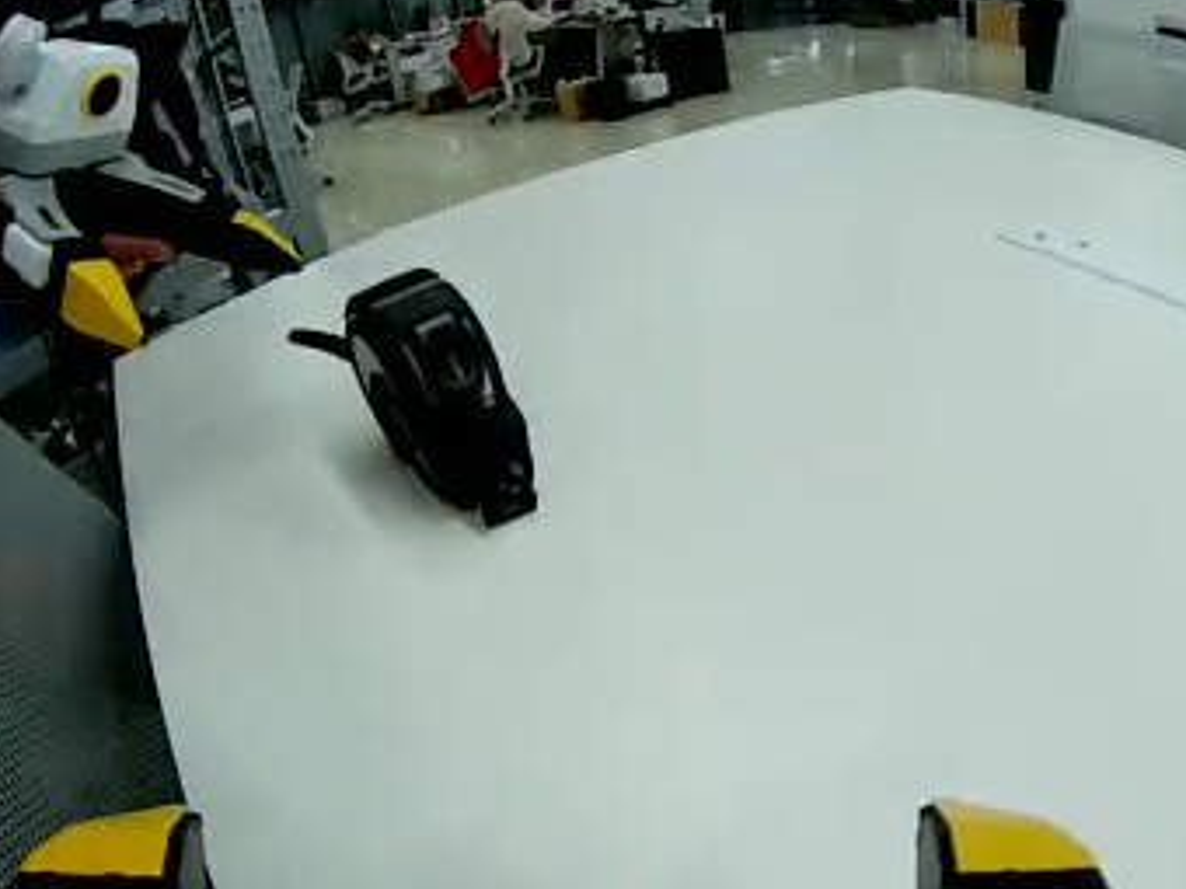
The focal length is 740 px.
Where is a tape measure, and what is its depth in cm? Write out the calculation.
Pixel: (441, 395)
Endpoints: (357, 296), (535, 492)
Size in pixels = sqrt((535 - 357)**2 + (492 - 296)**2) = 265 px
True size ~ 10.9 cm
Depth = focal length * true size / size in pixels = 740 * 10.9 / 265 = 30.4 cm
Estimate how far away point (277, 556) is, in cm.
29.9
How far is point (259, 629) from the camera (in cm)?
26.4
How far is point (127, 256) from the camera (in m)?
0.330
